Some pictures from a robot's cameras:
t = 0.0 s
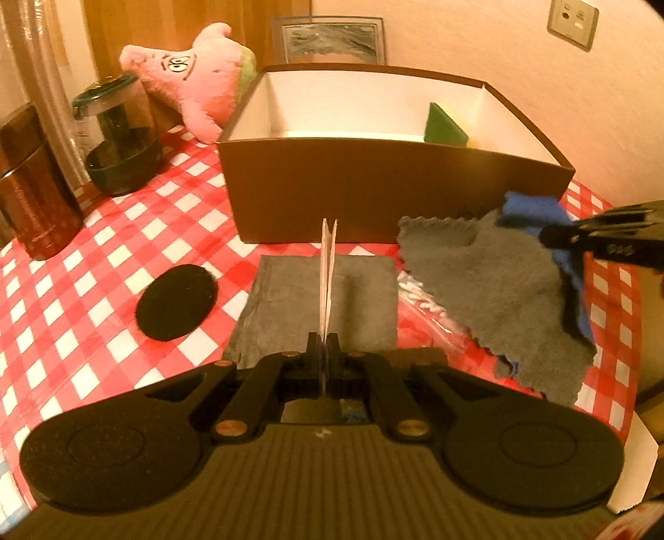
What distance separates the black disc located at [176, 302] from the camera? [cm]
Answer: around 26.2 cm
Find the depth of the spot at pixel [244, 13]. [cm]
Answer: around 44.4 cm
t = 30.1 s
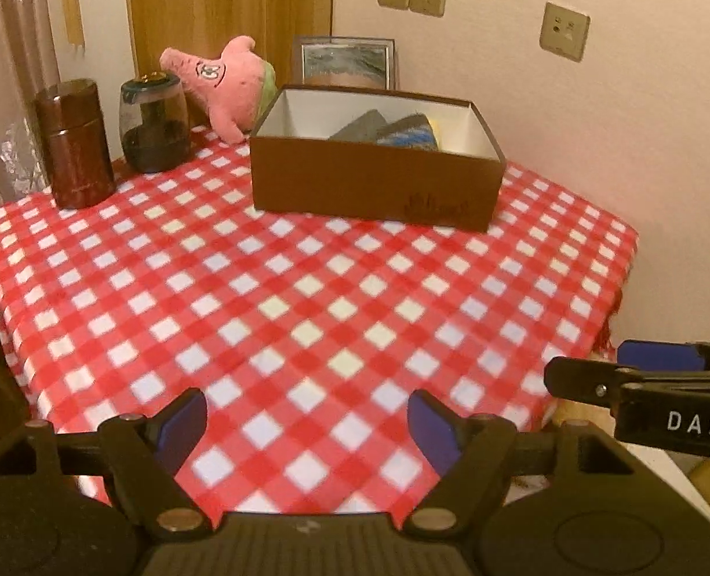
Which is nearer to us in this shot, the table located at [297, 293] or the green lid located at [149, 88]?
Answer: the table
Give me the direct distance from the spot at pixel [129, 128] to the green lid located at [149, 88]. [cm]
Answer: around 7.9 cm
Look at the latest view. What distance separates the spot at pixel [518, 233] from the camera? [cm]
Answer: around 61.3 cm
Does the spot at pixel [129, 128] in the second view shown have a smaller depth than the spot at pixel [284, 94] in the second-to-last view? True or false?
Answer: false
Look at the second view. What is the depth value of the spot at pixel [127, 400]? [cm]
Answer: around 35.4 cm
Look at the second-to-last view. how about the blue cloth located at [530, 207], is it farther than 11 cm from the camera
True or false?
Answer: true
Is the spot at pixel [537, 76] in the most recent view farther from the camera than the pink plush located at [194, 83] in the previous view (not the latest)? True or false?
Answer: true
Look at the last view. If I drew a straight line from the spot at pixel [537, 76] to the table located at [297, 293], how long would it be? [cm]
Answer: around 59.3 cm
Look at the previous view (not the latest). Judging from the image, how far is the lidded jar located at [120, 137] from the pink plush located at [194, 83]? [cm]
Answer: around 14.0 cm
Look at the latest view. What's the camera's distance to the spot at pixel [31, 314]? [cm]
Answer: around 40.7 cm
